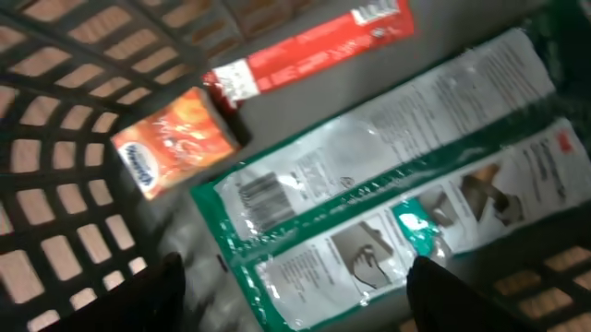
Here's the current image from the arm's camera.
Query: If a scanner moves across this frame left to right, which of the orange-edged packet @ <179, 141> or the red bar wrapper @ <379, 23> gets scanned earlier?
Result: the orange-edged packet
Query: If I poke the right side of the red bar wrapper, as seen in the image, does it move closer to the orange-edged packet @ <179, 141>?
Result: yes
Query: Pushing a blind up over this picture from the bottom, which disappears first: the red bar wrapper or the orange-edged packet @ <179, 141>?
Result: the orange-edged packet
Query: If pixels are streamed from the bottom row upward, does the red bar wrapper arrive after the orange-edged packet @ <179, 141>?
Result: yes
